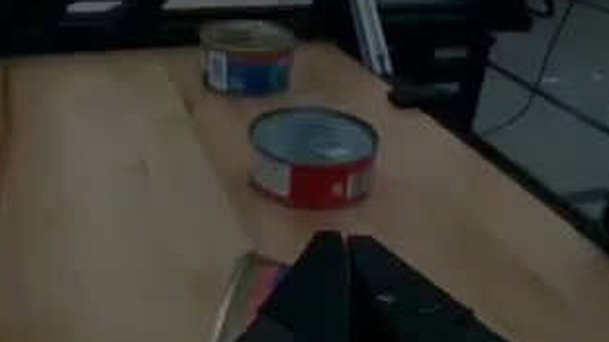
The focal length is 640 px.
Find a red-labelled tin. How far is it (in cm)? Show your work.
Location: (314, 143)
Edge pixels: (253, 158), (374, 158)
Apparent span = 374 - 253 = 121 px
True span ≈ 7.5 cm
Distance from the camera = focal length · true span / apparent span = 640 · 7.5 / 121 = 39.7 cm
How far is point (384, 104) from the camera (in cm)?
54.8
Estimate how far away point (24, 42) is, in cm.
59.0
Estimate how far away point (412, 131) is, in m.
0.50
